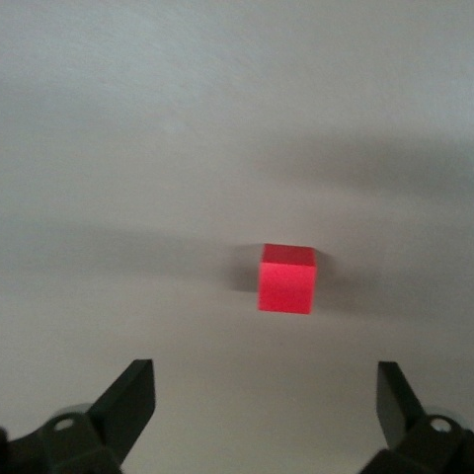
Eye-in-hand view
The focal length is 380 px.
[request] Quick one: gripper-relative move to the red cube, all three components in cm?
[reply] Right: 0.9 centimeters, up: 4.3 centimeters, forward: 6.0 centimeters.
